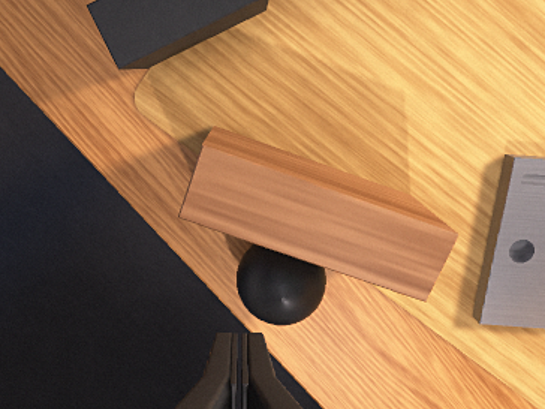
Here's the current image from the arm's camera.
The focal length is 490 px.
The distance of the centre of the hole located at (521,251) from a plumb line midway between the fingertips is 0.18m.
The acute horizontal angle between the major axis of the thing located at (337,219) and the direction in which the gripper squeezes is 19°.
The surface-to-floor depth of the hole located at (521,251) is 0.01m.
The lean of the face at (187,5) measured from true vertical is 90°.
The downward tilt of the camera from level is 74°.
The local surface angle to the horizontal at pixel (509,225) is 1°.
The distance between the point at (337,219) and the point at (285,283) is 0.06m.
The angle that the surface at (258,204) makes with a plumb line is 90°.
